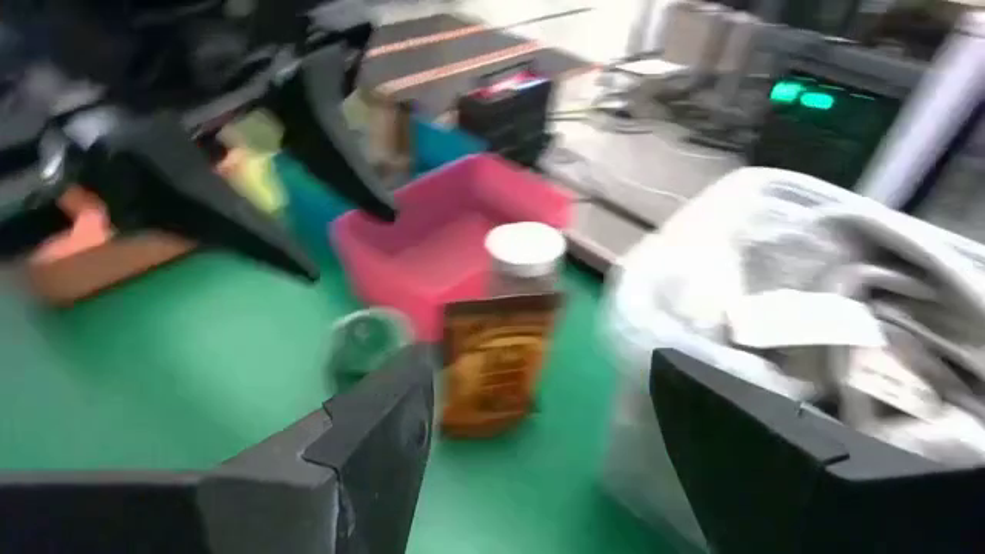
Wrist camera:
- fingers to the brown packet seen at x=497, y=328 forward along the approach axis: 16.6 cm
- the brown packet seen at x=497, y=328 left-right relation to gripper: left
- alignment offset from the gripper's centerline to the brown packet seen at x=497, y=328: 1.3 cm to the left / 7.3 cm down
